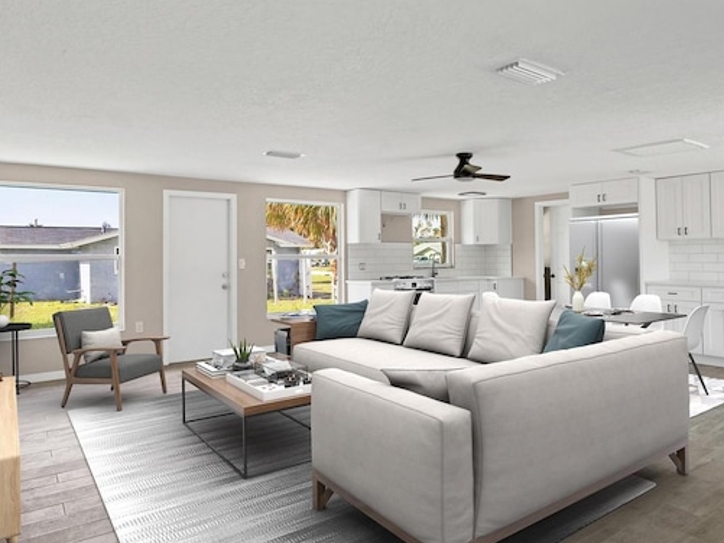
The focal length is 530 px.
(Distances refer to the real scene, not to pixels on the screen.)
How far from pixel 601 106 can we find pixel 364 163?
2.70 m

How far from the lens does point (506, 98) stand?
339cm

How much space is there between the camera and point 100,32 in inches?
95.9

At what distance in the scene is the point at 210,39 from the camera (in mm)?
2507

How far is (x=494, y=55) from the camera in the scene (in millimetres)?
2672

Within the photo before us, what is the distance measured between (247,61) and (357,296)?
17.4 feet

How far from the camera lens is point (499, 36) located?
2447 millimetres

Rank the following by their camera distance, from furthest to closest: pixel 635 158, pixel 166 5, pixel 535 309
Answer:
pixel 635 158, pixel 535 309, pixel 166 5

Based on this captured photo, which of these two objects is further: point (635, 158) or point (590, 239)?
point (590, 239)

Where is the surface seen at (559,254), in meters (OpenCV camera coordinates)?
(3.31, -0.28, 8.78)

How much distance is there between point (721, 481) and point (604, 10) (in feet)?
8.49

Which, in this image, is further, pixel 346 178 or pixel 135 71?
pixel 346 178

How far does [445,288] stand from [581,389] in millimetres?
6176

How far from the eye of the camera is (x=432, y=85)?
10.3 feet

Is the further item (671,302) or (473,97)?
(671,302)

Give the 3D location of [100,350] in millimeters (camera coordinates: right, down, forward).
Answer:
(-2159, 648, 4531)

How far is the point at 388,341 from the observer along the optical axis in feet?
15.7

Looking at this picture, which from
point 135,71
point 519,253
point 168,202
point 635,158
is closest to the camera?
point 135,71

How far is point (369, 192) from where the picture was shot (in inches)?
305

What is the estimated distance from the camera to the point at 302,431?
3.96 m

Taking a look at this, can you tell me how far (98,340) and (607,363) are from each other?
418 cm

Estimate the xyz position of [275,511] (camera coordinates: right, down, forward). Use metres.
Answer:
(-0.43, 1.20, 2.72)

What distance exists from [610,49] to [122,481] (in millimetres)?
3540
